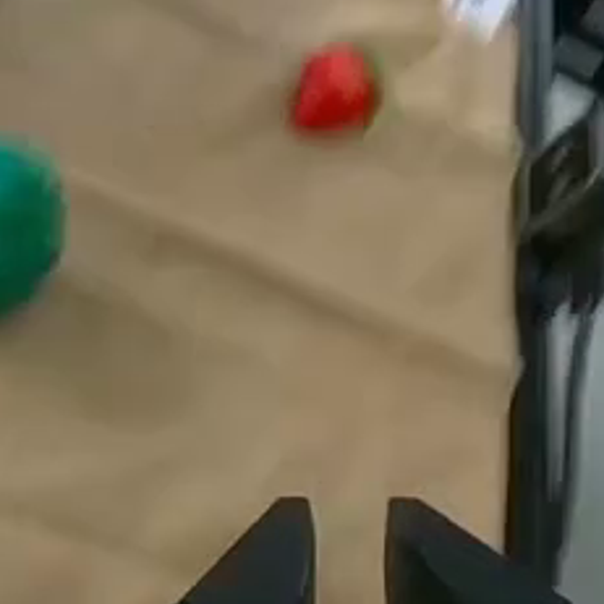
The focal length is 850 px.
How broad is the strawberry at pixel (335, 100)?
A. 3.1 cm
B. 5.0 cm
A.
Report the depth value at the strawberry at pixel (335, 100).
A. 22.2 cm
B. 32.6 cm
B.
